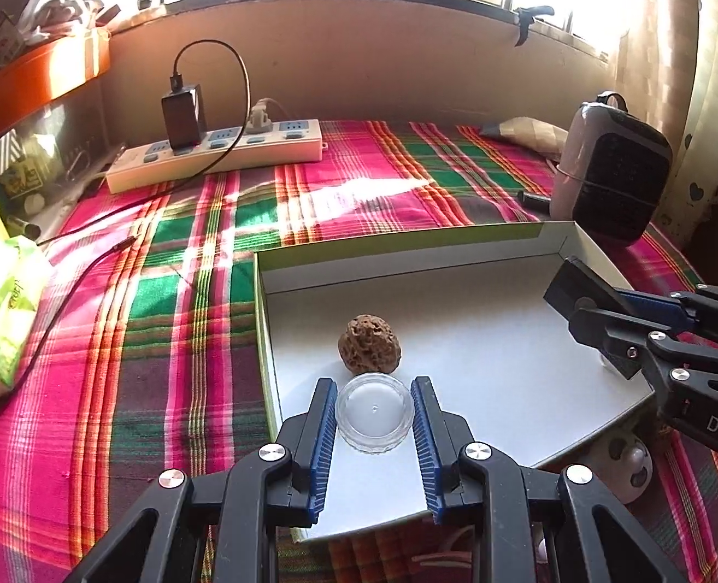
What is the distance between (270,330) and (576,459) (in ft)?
0.605

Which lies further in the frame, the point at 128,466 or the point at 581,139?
the point at 581,139

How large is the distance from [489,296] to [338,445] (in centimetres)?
13.6

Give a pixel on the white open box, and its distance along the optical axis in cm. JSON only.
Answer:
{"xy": [482, 340], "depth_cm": 18.7}

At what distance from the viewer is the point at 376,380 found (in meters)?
0.114

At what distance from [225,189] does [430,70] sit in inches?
15.13

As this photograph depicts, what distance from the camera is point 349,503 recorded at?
0.125m

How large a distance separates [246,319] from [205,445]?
0.078m

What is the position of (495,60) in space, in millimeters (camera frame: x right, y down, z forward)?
(224, -392, 437)

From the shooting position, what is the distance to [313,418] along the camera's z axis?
0.093 meters

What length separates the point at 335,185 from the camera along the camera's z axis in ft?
0.980

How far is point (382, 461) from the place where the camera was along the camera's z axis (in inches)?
5.48

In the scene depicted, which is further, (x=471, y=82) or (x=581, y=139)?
(x=471, y=82)

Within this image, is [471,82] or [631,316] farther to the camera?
[471,82]

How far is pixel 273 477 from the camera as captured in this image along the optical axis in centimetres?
7.0

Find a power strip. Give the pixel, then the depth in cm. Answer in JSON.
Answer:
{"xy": [214, 152], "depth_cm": 30.5}

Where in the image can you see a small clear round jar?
[374, 413]

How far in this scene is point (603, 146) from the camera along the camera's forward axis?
0.204 metres

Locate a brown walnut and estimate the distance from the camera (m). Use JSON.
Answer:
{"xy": [368, 342], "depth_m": 0.155}

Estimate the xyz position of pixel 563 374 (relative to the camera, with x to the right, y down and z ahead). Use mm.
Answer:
(123, 49, 173)

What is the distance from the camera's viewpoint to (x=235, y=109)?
44.5 cm
